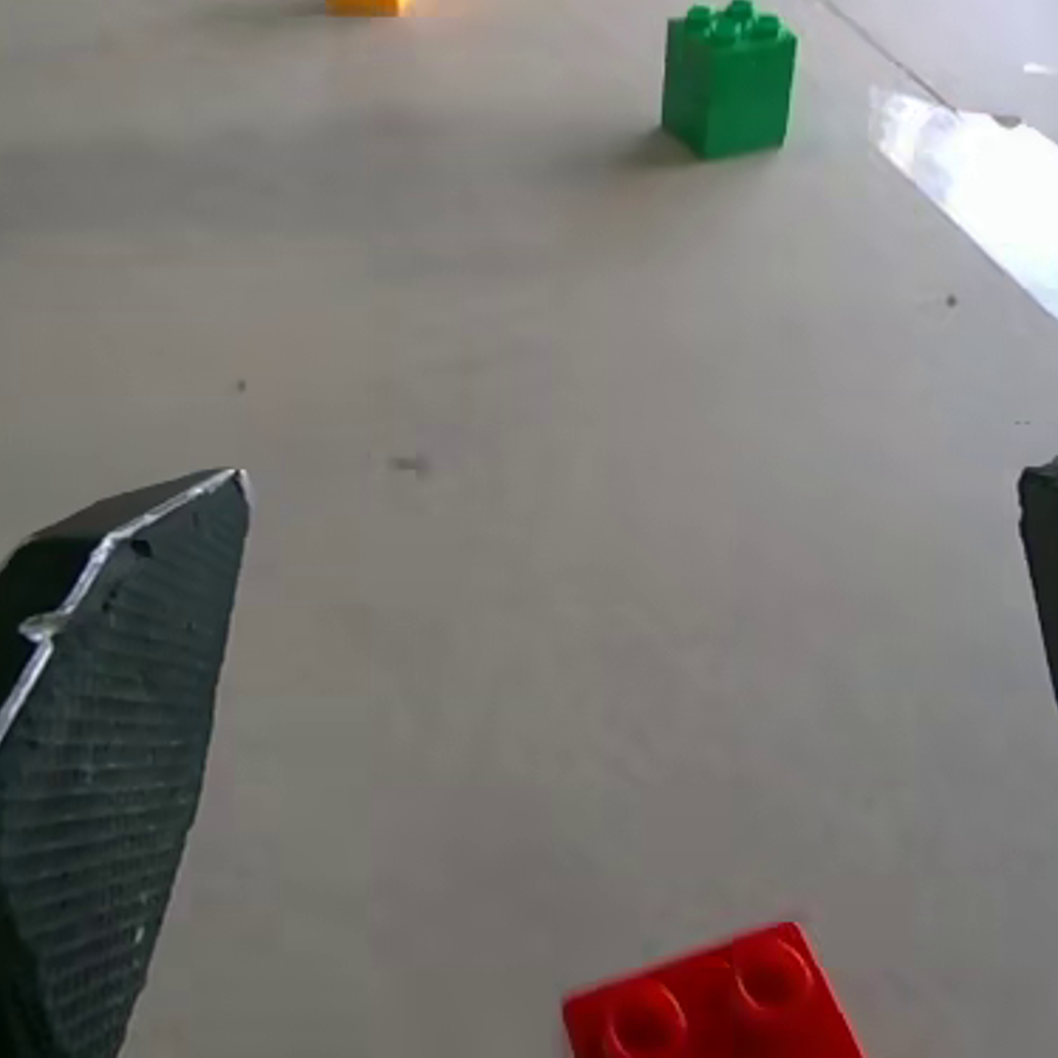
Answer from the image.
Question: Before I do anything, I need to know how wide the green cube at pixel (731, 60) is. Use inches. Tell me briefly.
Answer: Measured across, the green cube at pixel (731, 60) comes to 1.5 in.

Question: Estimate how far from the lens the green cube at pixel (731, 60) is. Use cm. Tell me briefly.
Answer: The green cube at pixel (731, 60) is at a depth of 33.2 cm.

